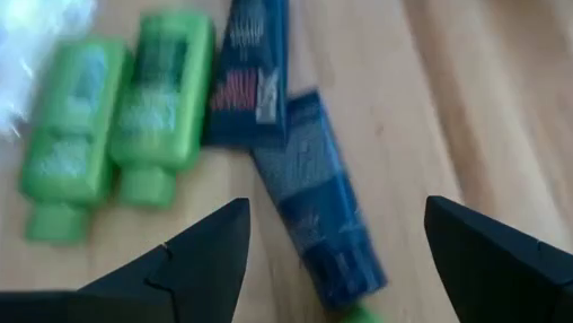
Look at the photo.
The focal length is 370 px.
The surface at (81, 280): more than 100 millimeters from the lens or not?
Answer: yep
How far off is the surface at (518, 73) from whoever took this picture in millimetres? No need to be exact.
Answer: about 186 millimeters
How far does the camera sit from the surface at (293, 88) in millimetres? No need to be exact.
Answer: about 192 millimeters
